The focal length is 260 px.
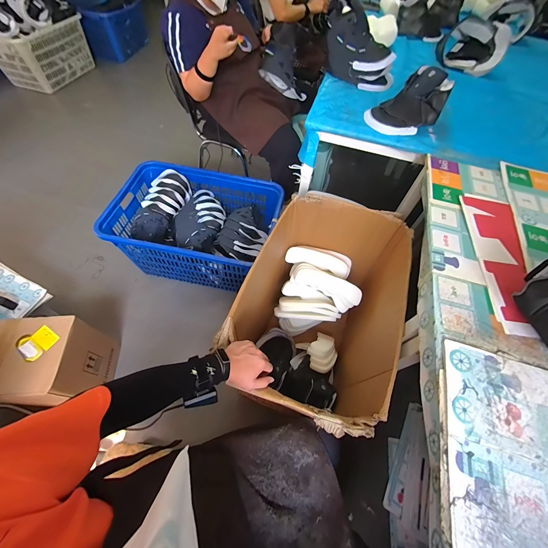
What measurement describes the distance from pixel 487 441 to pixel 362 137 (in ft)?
2.85

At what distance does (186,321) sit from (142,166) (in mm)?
809

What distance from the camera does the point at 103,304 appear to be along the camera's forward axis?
1.29 meters

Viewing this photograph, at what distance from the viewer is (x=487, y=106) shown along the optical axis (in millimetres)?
1032

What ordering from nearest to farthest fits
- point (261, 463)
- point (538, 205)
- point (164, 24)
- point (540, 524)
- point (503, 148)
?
point (540, 524), point (261, 463), point (538, 205), point (503, 148), point (164, 24)

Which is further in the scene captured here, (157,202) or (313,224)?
(157,202)

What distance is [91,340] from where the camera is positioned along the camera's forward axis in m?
0.97

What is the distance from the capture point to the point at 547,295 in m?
0.46

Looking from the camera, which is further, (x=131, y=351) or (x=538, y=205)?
(x=131, y=351)

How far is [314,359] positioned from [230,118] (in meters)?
1.20

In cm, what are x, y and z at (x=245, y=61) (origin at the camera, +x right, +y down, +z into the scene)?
(-13.3, -98.6, 118.5)

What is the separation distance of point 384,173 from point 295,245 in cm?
138.0

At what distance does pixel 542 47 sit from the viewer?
4.748 feet

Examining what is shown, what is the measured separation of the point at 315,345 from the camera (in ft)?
3.37

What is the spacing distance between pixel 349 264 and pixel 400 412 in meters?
0.70

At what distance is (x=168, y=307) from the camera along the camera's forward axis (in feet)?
4.36

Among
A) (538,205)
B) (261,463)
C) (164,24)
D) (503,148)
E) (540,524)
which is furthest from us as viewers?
(164,24)

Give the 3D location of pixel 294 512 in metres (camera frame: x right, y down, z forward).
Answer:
(0.043, 0.517, 0.553)

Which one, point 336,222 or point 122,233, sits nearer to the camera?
point 336,222

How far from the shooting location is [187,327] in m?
1.32

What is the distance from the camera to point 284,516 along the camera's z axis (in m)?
0.52

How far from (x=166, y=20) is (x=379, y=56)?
2.858 feet

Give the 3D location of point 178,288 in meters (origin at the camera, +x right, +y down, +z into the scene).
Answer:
(-0.506, 0.075, 1.359)
